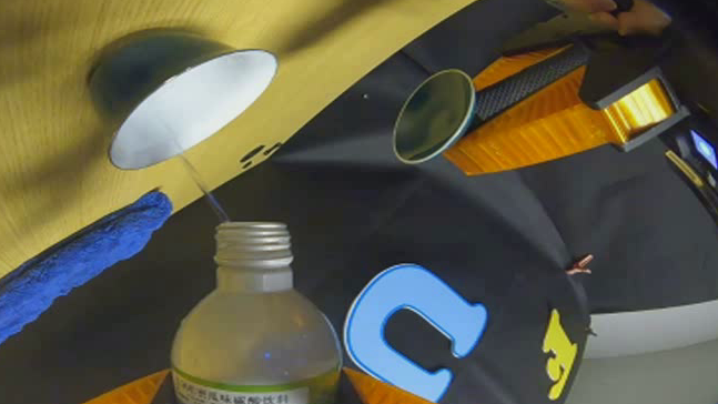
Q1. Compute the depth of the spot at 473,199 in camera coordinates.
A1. 66.5 centimeters

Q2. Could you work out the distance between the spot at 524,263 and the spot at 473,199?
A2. 19.4 centimeters

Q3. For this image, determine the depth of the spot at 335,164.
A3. 69.9 centimeters

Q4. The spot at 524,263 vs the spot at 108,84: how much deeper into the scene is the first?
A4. 54.0 centimeters

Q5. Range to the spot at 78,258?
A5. 24.2 centimeters

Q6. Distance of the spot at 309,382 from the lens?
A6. 9.7 centimeters

